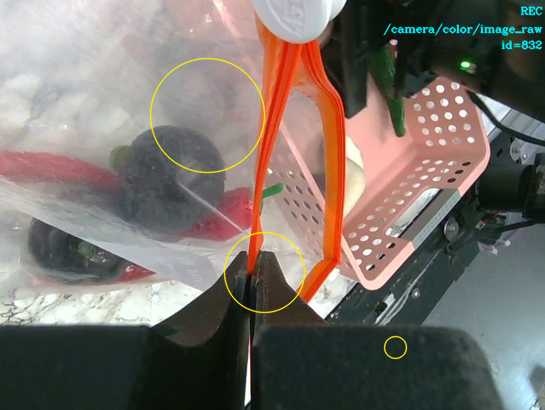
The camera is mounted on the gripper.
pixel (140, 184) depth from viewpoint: 26.9 centimetres.
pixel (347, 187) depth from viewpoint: 34.5 centimetres.
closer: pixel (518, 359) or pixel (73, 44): Pixel (73, 44).
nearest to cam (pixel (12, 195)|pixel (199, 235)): Pixel (12, 195).
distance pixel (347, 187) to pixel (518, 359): 53.0 centimetres.
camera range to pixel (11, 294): 24.3 centimetres.
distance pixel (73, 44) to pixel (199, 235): 15.6 centimetres.
